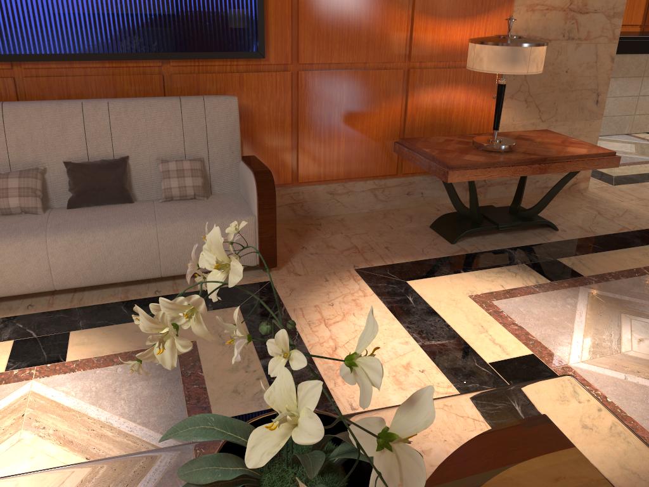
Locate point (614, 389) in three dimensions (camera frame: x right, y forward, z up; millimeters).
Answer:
(1206, 2336, -701)

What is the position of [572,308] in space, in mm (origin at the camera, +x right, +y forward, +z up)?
(1302, 2947, -459)

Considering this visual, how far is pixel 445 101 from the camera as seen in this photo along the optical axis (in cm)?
405

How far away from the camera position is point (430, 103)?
158 inches

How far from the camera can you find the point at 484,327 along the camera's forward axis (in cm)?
276

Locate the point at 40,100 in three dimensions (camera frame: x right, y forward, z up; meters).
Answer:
(-1.62, 3.20, 0.69)

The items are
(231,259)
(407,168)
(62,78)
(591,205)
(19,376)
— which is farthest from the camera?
(591,205)

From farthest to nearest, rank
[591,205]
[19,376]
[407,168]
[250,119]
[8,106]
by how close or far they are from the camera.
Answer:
1. [591,205]
2. [407,168]
3. [250,119]
4. [8,106]
5. [19,376]

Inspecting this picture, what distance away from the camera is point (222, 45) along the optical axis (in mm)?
3363

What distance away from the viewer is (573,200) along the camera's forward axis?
14.9ft

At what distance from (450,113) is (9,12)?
9.29ft

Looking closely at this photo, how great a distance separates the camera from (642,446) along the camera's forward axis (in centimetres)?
137

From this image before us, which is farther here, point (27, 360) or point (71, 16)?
point (71, 16)

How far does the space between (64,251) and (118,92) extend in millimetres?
1047

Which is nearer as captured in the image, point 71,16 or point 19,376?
point 19,376

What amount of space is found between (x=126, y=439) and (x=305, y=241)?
1871 millimetres

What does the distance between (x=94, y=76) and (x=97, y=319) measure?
143 cm

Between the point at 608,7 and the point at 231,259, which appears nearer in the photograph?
the point at 231,259

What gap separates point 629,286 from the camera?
126 inches

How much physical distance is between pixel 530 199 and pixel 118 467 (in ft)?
13.1

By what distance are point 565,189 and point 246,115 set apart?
9.27 feet

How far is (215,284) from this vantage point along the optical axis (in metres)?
1.01

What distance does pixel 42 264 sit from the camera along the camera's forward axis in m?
2.79
